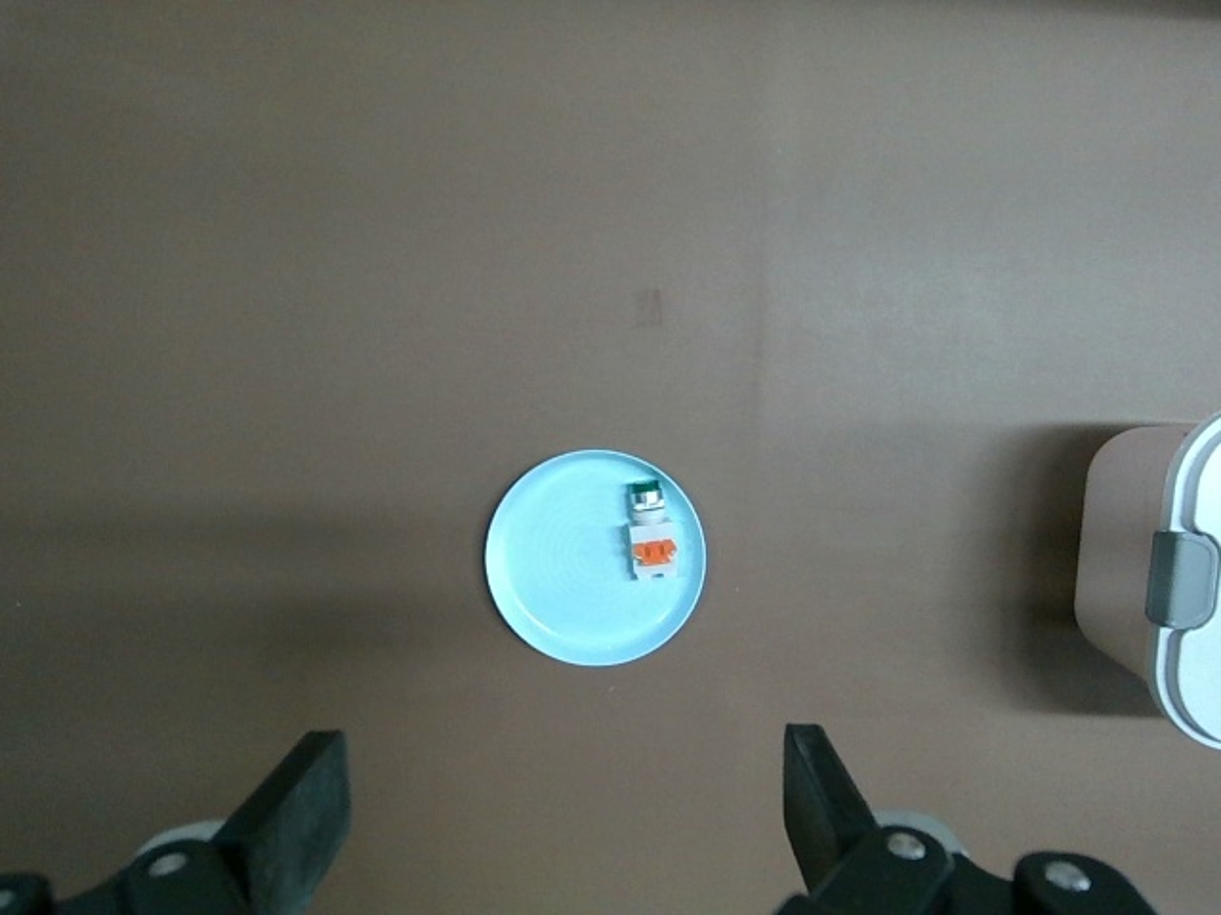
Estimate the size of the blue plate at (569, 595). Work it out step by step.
Physical size ≈ 18.6 cm
Edge pixels: (485, 557), (704, 557)
Size in the image = 704 - 485 = 219 px
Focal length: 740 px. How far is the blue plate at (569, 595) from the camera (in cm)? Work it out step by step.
Distance from the camera = focal length × physical size / size in the image = 740 × 18.6 / 219 = 62.8 cm
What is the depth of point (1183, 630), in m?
0.481
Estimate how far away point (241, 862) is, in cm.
11.2
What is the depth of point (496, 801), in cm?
66.0
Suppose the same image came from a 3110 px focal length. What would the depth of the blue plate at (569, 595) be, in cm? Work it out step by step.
Distance from the camera = focal length × physical size / size in the image = 3110 × 18.6 / 219 = 264.1 cm
